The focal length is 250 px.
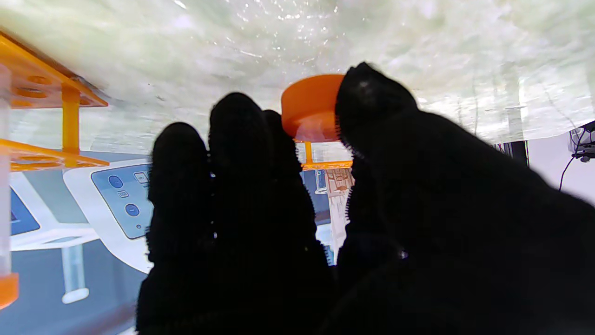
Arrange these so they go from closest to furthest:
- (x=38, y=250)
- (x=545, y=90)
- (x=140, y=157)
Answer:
(x=545, y=90), (x=38, y=250), (x=140, y=157)

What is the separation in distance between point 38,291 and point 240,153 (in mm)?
568

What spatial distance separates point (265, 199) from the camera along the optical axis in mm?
88

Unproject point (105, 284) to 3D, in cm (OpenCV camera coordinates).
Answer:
(-37.5, 23.0, 49.5)

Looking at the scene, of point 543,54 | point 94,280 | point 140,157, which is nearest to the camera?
point 543,54

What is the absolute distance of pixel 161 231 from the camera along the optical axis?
3.40 inches

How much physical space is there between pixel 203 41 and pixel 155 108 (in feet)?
0.403

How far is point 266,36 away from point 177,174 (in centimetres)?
9.0

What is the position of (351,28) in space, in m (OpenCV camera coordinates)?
(0.029, -0.073, 0.132)

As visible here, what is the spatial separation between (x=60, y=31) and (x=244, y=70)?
93 mm

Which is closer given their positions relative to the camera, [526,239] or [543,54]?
[526,239]

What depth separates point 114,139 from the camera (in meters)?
0.332

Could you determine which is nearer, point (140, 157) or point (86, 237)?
point (86, 237)

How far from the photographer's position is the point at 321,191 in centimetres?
135.7

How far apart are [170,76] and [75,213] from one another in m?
0.480

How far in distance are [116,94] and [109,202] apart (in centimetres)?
44.3

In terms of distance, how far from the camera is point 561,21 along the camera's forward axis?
0.448ft

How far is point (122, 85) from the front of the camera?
17.6 cm

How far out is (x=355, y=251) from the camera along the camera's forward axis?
0.345 feet

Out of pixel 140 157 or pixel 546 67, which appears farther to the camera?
pixel 140 157

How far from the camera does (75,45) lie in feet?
0.420

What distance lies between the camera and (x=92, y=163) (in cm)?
17.0

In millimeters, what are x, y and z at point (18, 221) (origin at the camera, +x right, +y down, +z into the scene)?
(-459, 88, 411)
